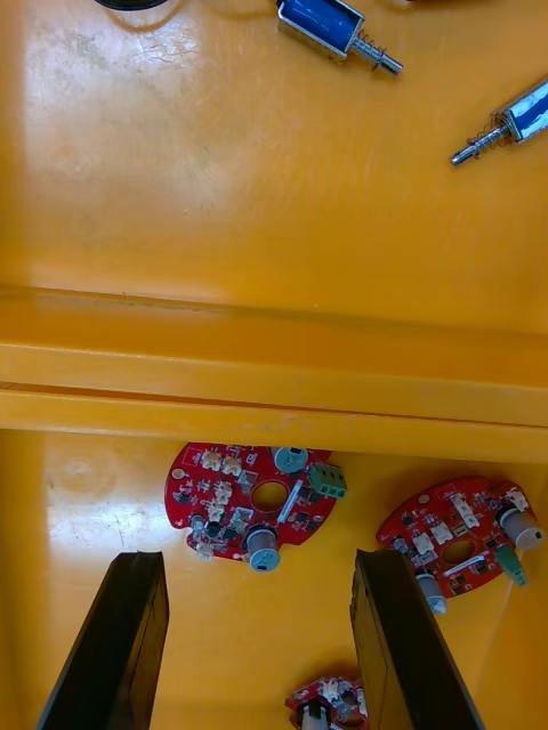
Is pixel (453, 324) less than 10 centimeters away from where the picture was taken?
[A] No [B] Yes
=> [A] No
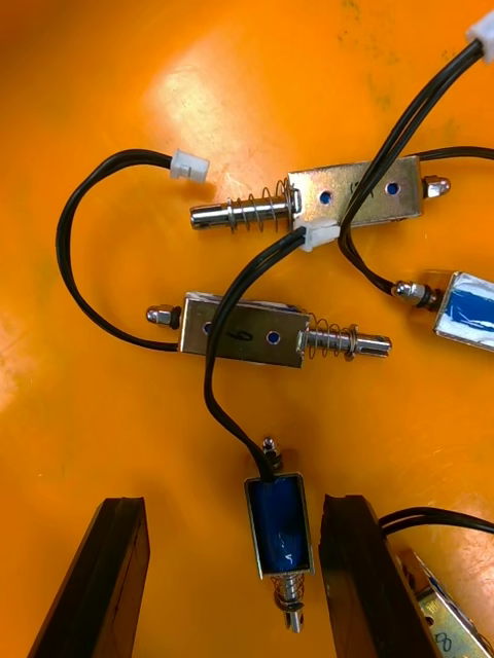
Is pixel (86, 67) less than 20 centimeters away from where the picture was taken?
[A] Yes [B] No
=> [A] Yes
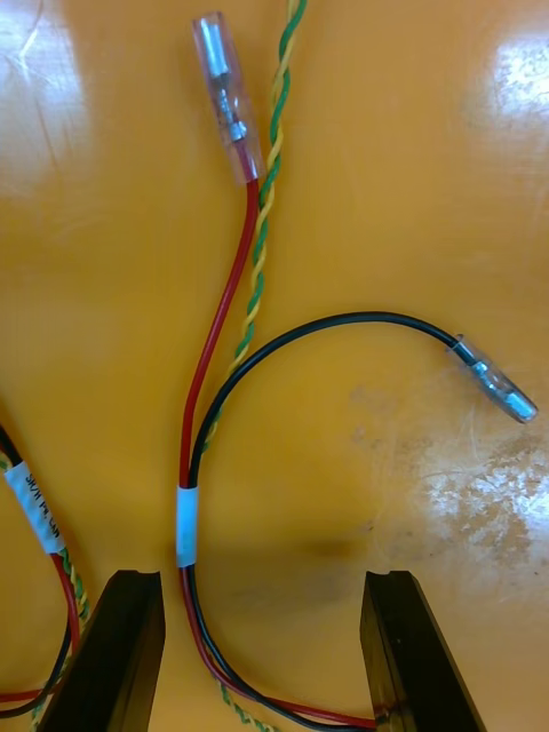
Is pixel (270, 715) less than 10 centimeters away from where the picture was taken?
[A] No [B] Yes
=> [A] No
